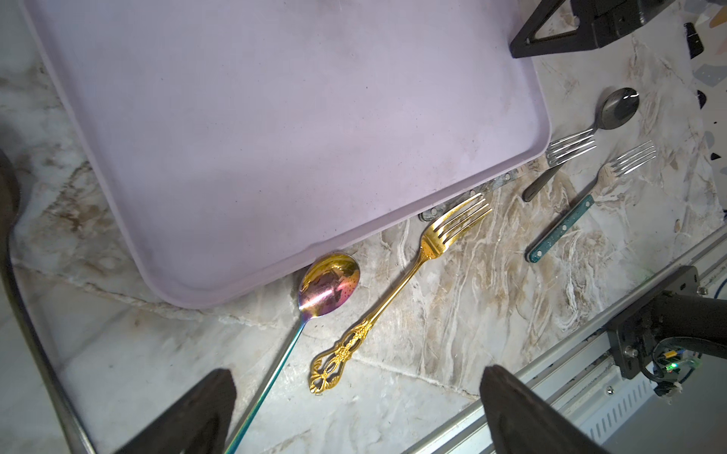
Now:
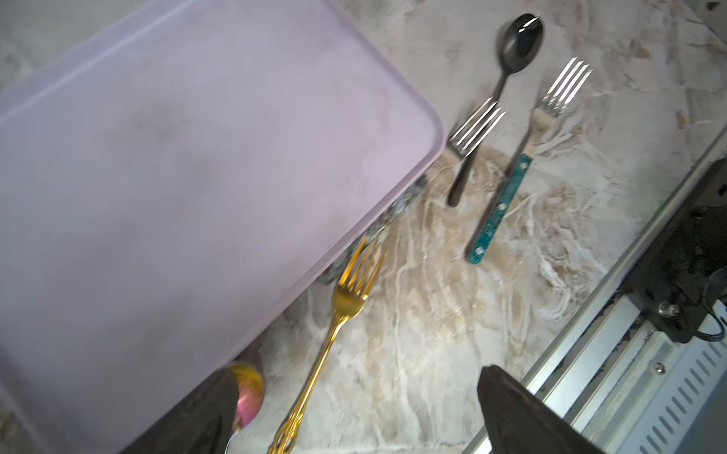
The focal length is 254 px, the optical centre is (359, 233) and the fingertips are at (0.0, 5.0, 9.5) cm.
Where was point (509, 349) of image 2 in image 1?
[528, 338]
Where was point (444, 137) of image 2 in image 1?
[548, 142]
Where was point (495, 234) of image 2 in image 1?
[552, 246]
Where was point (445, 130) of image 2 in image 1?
[549, 136]
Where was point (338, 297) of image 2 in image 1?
[427, 238]
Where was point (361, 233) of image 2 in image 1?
[465, 191]
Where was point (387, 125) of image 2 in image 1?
[506, 109]
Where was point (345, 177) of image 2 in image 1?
[462, 135]
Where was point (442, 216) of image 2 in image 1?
[520, 213]
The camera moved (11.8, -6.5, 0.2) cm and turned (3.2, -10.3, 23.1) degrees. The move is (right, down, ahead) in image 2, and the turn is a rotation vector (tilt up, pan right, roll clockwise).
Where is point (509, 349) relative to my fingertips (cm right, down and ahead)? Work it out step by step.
In image 1: (528, 338)
Lens distortion: small
Corrected for the turn = (528, 338) rotated by (-3.2, 10.3, -23.1) degrees = (646, 274)
Parallax in x = 646 - 509 = 137 px
Pixels from centre = 646 - 359 = 287 px
Depth = (focal length × move right - pixels from centre × move ahead) / parallax = (254 × 11.8 - 287 × 0.2) / 137 = (2997.2 - 57.4) / 137 = 2939.8 / 137 = 21.5 cm
Right of the camera ≈ 12.7 cm
Down from the camera ≈ 9.1 cm
Offset = (right, down, depth) - fingertips = (12.7, 9.1, 21.5) - (0.0, 5.0, 9.5) = (12.7, 4.1, 12.0) cm
Would the fingertips close on that exact spot? no
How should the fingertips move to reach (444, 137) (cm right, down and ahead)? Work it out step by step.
In image 1: (548, 142)
Lens distortion: small
Corrected for the turn = (548, 142) rotated by (-3.2, 10.3, -23.1) degrees = (564, 61)
Parallax in x = 564 - 444 = 120 px
Pixels from centre = 564 - 359 = 205 px
Depth = (focal length × move right - pixels from centre × move ahead) / parallax = (254 × 11.8 - 205 × 0.2) / 120 = (2997.2 - 41) / 120 = 2956.2 / 120 = 24.6 cm
Right of the camera ≈ 8.3 cm
Down from the camera ≈ -8.8 cm
Offset = (right, down, depth) - fingertips = (8.3, -8.8, 24.6) - (0.0, 5.0, 9.5) = (8.3, -13.8, 15.1) cm
Would the fingertips close on that exact spot? no
